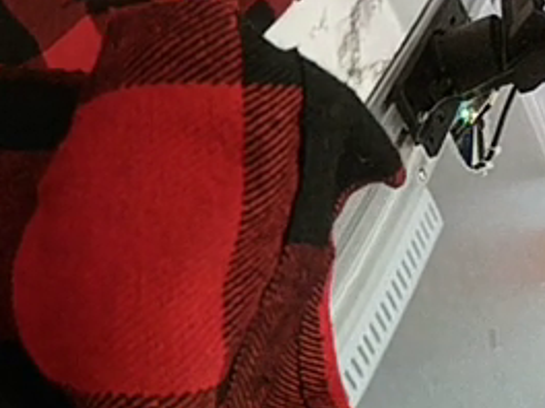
Q1. What's the camera depth reading for the surface at (426,332) in m?
A1. About 0.525 m from the camera.

Q2. The surface at (372,301) and the surface at (254,219): which of them is farther from the lens?
A2. The surface at (372,301) is the farther one.

Q3. I'd like the distance from the camera to the surface at (46,254). (in m)
A3. 0.093 m, roughly.

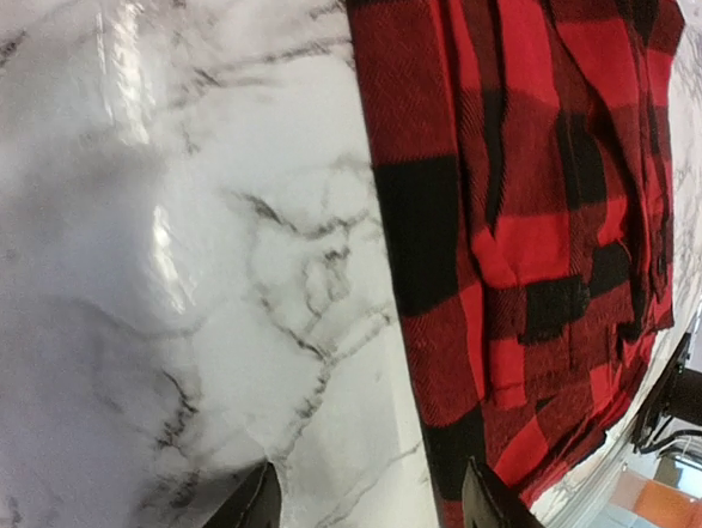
Q4. What's the camera depth reading for the surface at (72,315) in m?
A4. About 0.065 m from the camera.

Q5. The surface at (87,309) and the surface at (339,173): which of them is farther from the lens?
A5. The surface at (339,173) is the farther one.

Q6. I'd like the distance from the camera to the surface at (81,314). (in m)
A6. 0.066 m, roughly.

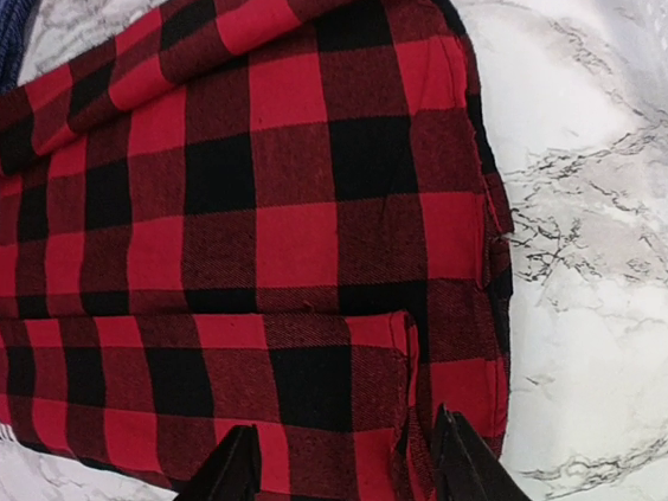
Q7. What's the camera depth reading for the surface at (214,68) in m?
A7. About 0.208 m from the camera.

Q8. The surface at (217,224) and the surface at (560,137): which of them is farther from the lens?
A8. The surface at (217,224) is the farther one.

Q9. I'd like the distance from the camera to the surface at (12,246). (in m)
A9. 0.243 m, roughly.

